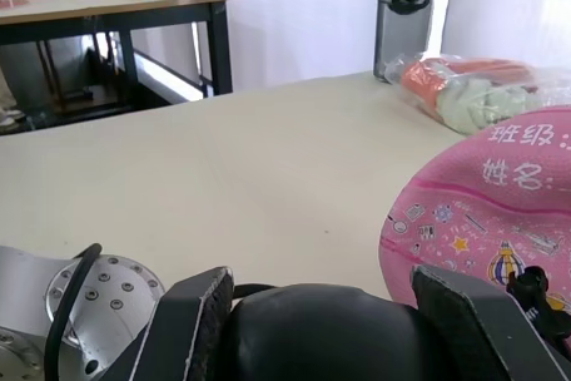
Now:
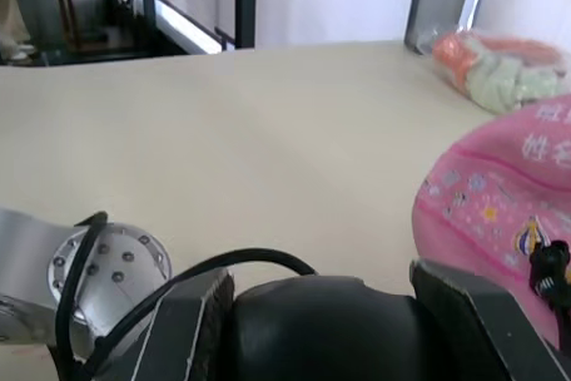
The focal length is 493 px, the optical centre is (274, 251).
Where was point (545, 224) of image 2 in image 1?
[519, 250]
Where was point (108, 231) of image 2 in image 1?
moved
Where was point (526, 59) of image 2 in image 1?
[494, 79]
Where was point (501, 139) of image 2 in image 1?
[462, 166]
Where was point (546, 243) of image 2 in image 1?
[522, 271]
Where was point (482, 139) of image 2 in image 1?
[443, 168]
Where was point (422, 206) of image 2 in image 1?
[388, 244]
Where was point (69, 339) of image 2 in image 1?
moved
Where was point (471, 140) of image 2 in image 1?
[431, 170]
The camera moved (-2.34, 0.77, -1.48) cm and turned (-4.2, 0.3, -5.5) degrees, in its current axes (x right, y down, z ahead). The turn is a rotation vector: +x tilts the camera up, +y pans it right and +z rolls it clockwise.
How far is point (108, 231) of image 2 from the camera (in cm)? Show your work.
Match in image 1: it moved, so can't triangulate
Depth ≈ 22.7 cm
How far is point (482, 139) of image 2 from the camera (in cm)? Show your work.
Match in image 1: (443, 168)
Lens distortion: small
With the camera's turn undone = (443, 168) rotated by (4.2, -0.3, 5.5) degrees = (451, 147)
Disparity in x = 451 - 482 = -31 px
Pixels from centre = 451 - 274 = 177 px
Depth = (focal length · move right - pixels from centre · move ahead) / disparity = (493 · (-2.34) - 177 · (-1.48)) / (-31) = (-1153.62 - (-261.96)) / (-31) = -891.66 / (-31) = 28.8 cm
